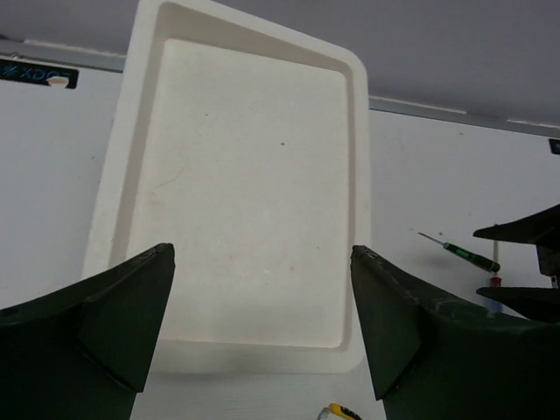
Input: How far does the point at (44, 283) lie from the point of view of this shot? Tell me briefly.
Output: The depth at the point at (44, 283) is 434 mm.
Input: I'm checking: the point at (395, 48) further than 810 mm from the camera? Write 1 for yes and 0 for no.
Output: 0
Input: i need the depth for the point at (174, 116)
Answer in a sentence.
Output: Relative to the camera, the point at (174, 116) sits at a depth of 269 mm.
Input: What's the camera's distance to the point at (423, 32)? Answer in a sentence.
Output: The distance between the camera and the point at (423, 32) comes out to 479 mm.
